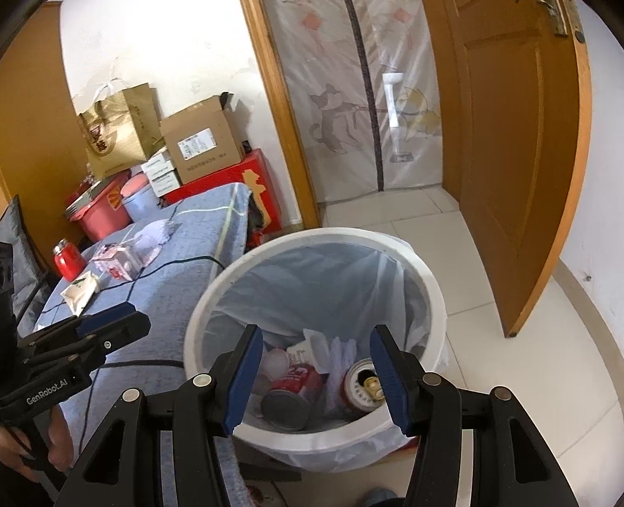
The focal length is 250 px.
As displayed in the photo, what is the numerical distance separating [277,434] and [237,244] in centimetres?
30.8

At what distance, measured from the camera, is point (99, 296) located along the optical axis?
1.085 feet

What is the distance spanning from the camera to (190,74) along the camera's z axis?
734mm

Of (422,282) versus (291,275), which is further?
(291,275)

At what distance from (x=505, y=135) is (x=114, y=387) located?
99.0cm

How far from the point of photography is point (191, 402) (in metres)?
0.060

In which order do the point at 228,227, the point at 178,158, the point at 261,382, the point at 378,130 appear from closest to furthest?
the point at 261,382 → the point at 228,227 → the point at 178,158 → the point at 378,130

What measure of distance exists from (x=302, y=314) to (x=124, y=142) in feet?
2.911

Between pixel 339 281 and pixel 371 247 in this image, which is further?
pixel 339 281

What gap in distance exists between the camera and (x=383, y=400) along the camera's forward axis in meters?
0.173

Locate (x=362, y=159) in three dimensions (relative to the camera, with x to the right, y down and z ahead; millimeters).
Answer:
(273, -514, 1297)

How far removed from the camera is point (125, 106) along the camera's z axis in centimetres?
58.5

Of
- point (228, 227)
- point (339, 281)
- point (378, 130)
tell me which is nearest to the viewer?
point (339, 281)

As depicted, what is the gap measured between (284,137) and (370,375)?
944mm

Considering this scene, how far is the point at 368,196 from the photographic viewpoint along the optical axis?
1433mm

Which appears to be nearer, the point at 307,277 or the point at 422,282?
the point at 422,282

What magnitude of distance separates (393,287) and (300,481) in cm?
57.7

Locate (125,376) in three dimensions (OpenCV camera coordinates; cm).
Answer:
(-19.8, 12.5, 18.8)

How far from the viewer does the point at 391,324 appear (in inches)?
10.56

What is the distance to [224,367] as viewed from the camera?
0.274 ft

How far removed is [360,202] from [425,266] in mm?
1230

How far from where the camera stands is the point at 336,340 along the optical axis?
33.2 centimetres

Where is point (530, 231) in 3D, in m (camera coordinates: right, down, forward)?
(0.558, -0.067, 0.467)
